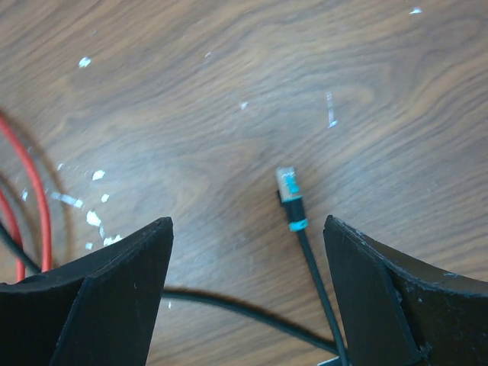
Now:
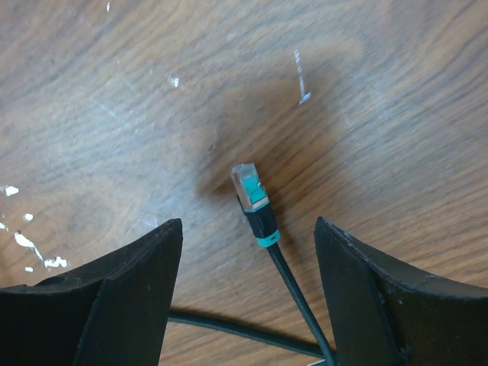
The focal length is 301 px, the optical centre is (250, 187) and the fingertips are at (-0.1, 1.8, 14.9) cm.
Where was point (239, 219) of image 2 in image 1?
[276, 212]
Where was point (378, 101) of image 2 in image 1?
[382, 131]
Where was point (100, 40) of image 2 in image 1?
[198, 73]
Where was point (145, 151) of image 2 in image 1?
[211, 152]
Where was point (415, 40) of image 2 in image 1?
[407, 93]
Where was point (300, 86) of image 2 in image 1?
[329, 116]
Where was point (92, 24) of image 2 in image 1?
[195, 63]
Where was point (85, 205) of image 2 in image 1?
[154, 191]
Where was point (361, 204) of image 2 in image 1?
[370, 207]
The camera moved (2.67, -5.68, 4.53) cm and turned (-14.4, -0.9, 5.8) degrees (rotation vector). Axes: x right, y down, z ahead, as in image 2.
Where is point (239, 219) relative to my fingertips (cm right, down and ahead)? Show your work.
In image 1: (276, 212)
Lens distortion: small
Corrected for the turn = (276, 212) rotated by (14.4, 0.9, -5.8) degrees = (280, 133)
Parallax in y = 133 - 219 = -86 px
Pixels from centre = 133 - 187 = -54 px
Depth = (focal length · move down - pixels from centre · move ahead) / parallax = (301 · (-5.68) - (-54) · 4.53) / (-86) = (-1709.68 - (-244.62)) / (-86) = -1465.06 / (-86) = 17.0 cm
Right of the camera = (x - centre x) · depth / focal length = (239 - 250) · 17.0 / 301 = -0.6 cm
Down from the camera = (y - centre y) · depth / focal length = (219 - 187) · 17.0 / 301 = 1.8 cm
From the fingertips = (right, down, depth) - fingertips = (-0.6, 1.8, 17.0) - (-0.1, 1.8, 14.9) = (-0.5, 0.0, 2.1) cm
Between the fingers? maybe
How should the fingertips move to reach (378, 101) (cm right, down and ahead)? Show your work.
In image 1: (382, 131)
Lens distortion: small
Corrected for the turn = (382, 131) rotated by (14.4, 0.9, -5.8) degrees = (389, 31)
Parallax in y = 31 - 101 = -70 px
Pixels from centre = 31 - 187 = -156 px
Depth = (focal length · move down - pixels from centre · move ahead) / parallax = (301 · (-5.68) - (-156) · 4.53) / (-70) = (-1709.68 - (-706.68)) / (-70) = -1003 / (-70) = 14.3 cm
Right of the camera = (x - centre x) · depth / focal length = (378 - 250) · 14.3 / 301 = 6.1 cm
Down from the camera = (y - centre y) · depth / focal length = (101 - 187) · 14.3 / 301 = -4.1 cm
From the fingertips = (right, down, depth) - fingertips = (6.1, -4.1, 14.3) - (-0.1, 1.8, 14.9) = (6.2, -5.9, -0.6) cm
Between the fingers? no
